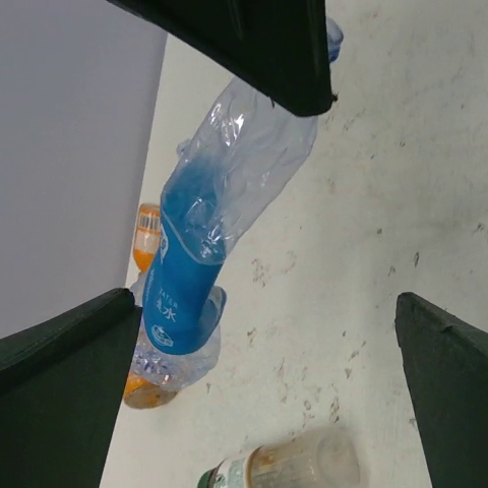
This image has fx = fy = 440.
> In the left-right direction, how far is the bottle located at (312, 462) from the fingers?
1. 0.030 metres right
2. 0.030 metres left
1
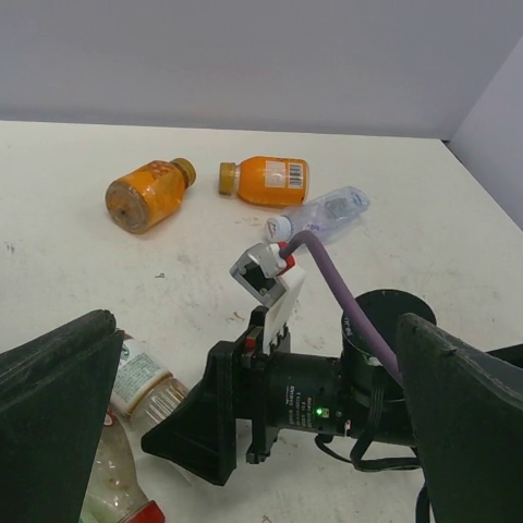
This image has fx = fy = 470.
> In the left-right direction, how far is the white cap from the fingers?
0.011 metres right
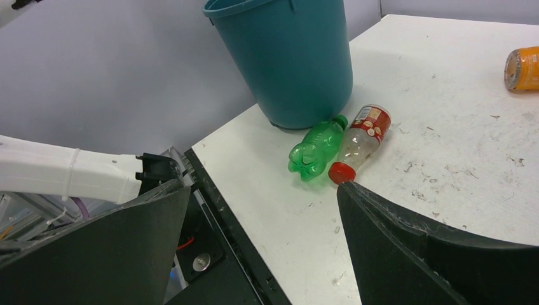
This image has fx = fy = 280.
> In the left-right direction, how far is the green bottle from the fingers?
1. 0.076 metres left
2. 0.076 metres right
2
